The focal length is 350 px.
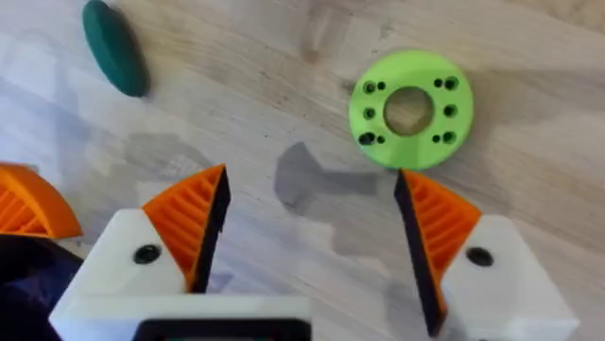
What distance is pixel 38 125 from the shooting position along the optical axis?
0.36m

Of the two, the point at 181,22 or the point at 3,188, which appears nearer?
the point at 3,188

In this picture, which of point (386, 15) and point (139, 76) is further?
point (139, 76)

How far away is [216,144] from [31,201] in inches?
6.15

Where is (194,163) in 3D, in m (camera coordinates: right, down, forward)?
(-0.107, -0.002, 0.329)

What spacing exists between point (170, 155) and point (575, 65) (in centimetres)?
34.2

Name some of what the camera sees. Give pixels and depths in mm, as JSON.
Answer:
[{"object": "green disc", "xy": [409, 110], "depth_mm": 277}, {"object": "vegetable", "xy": [113, 47], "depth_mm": 306}]

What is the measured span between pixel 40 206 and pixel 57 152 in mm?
219

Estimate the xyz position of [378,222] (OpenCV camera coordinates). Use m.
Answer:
(0.062, 0.048, 0.298)

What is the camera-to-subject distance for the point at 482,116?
0.27 meters

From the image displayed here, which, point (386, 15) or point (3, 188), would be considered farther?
point (386, 15)

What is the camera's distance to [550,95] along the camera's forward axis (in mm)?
256

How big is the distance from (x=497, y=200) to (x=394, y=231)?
84 millimetres

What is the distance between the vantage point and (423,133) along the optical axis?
26.3cm

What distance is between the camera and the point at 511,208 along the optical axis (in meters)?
0.27

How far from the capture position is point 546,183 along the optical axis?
10.43 inches

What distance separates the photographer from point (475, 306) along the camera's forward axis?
3.88 inches

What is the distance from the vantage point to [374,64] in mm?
266
